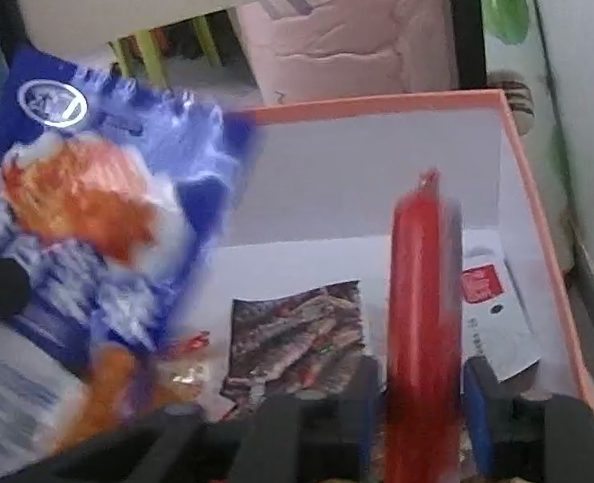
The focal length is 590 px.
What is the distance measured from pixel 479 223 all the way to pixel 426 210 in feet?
0.79

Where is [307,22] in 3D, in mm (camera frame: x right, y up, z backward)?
(8, 344, -887)

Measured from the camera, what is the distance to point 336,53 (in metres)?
0.90

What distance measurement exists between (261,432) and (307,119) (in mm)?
279

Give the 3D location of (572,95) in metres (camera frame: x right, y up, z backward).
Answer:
(0.358, 0.195, -0.696)

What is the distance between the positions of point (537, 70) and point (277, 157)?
548 mm

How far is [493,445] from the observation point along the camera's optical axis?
86 mm

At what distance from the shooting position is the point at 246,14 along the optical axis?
0.97m

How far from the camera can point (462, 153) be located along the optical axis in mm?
343

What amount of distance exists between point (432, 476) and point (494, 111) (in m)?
0.26

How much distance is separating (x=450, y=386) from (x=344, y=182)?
257 millimetres

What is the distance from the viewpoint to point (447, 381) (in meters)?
0.12

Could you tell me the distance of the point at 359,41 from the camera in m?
0.89

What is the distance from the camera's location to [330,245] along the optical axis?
39.4cm

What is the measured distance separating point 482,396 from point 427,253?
1.83 inches

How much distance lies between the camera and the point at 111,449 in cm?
8.0

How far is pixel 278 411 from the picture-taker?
8.9cm

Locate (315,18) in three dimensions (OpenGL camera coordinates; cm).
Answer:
(2.0, 34.9, -88.1)
